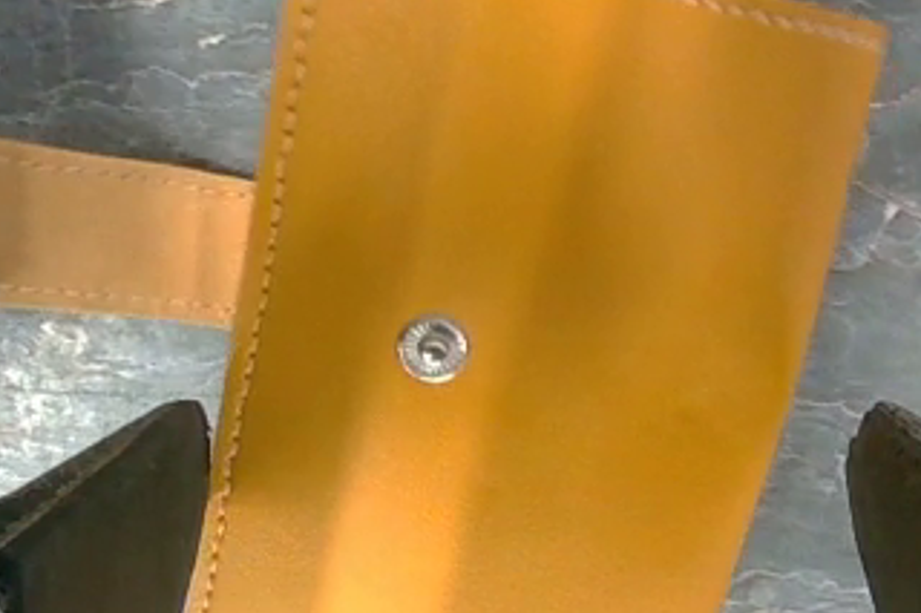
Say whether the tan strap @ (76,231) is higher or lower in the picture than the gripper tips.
higher
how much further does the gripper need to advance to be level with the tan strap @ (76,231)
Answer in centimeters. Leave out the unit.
2.2
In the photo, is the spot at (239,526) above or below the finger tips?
below
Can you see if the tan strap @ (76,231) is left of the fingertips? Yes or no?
yes
